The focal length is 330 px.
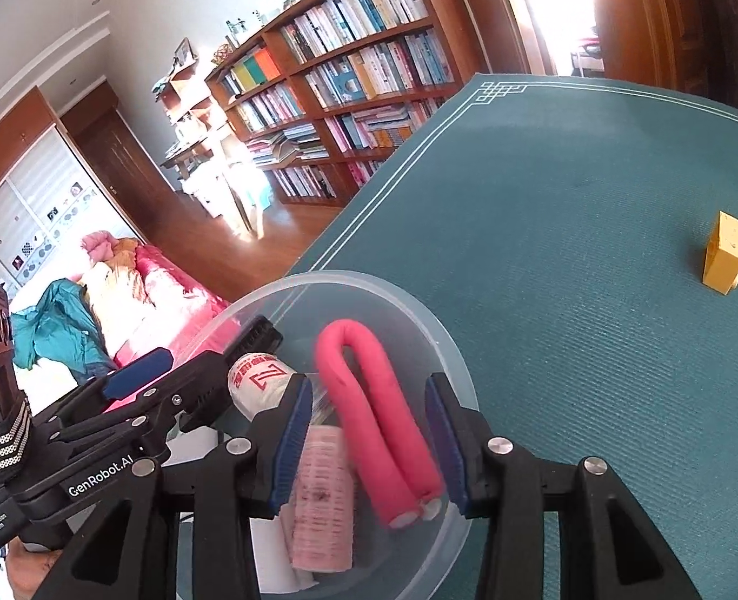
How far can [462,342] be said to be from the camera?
0.172 meters

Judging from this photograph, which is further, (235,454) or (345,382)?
(345,382)

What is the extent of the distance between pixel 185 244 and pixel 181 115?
1186mm

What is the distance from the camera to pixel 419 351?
15.1 centimetres

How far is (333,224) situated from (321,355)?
0.180 m

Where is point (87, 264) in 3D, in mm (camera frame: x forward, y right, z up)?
(1130, -1319, 164)

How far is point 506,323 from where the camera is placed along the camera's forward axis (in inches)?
6.53

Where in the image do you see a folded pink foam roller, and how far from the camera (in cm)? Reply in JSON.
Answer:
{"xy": [377, 423], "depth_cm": 13.2}

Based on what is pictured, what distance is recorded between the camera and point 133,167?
12.684 feet

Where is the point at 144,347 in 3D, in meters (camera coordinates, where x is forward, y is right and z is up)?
(1.024, -0.836, -0.178)

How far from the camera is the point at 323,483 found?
0.127m

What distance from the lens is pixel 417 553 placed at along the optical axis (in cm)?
11.1

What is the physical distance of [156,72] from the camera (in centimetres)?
211.8

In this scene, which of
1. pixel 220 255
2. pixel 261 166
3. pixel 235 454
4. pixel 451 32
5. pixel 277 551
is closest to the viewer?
pixel 235 454

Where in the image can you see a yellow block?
(725, 253)

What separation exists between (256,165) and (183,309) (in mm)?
1267

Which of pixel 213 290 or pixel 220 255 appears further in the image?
pixel 220 255

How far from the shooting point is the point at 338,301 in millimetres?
195

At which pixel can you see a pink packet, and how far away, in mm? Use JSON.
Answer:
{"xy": [320, 499], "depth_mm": 123}

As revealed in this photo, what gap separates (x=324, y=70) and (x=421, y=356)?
143.3 cm
